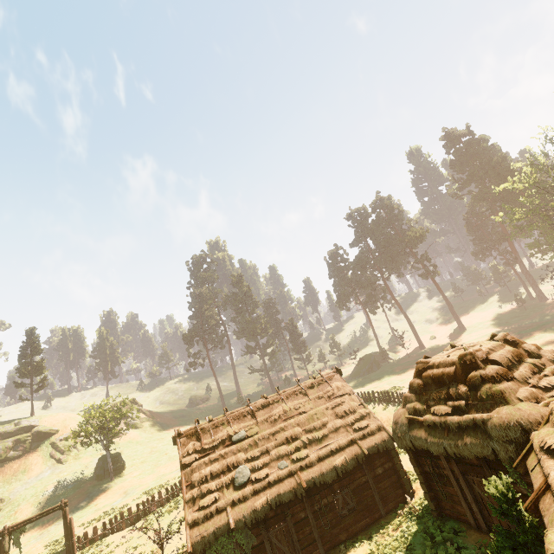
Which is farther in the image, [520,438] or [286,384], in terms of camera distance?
[286,384]

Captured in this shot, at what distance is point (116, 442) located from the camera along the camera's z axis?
4816 cm

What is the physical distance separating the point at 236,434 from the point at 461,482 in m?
12.1

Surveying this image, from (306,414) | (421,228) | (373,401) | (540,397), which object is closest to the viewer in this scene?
(540,397)

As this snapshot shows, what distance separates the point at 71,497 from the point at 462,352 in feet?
151

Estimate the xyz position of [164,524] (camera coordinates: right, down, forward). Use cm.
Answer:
(-916, 2019, 2262)

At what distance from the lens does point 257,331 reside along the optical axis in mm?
68812

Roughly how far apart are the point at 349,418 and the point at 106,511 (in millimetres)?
27325

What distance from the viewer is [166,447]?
4438 centimetres

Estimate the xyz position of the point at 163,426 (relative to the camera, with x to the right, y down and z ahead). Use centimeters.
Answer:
(-2274, 2983, 5534)

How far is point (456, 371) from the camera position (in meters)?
12.2

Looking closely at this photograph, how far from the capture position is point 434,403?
12492 millimetres

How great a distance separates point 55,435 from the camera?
149 ft

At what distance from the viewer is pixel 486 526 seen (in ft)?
36.1

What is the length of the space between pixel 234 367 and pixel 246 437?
61.6 m

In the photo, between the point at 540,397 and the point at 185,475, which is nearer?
the point at 540,397

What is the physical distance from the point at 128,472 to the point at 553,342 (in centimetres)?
5568

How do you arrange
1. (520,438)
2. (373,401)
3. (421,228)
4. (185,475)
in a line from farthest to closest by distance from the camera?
(421,228), (373,401), (185,475), (520,438)

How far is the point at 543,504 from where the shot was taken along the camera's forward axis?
264 inches

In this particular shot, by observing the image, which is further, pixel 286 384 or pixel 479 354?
pixel 286 384

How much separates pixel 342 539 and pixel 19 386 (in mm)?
61684

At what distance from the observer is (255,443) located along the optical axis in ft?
56.9

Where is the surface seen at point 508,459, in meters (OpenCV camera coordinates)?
(7.79, 6.13, 9.32)
